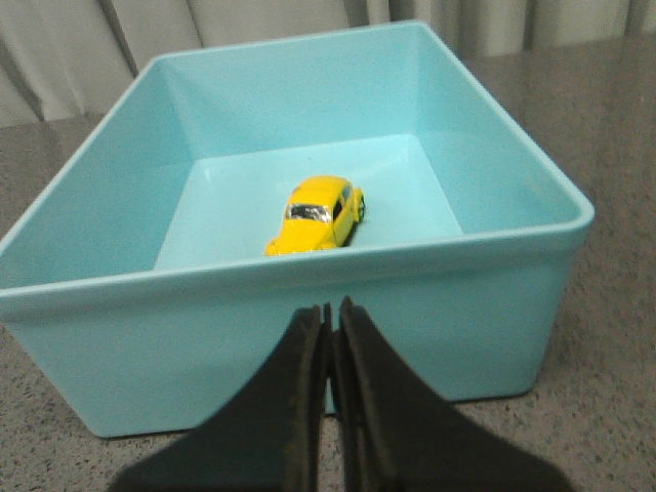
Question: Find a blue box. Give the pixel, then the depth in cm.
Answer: (246,326), 20 centimeters

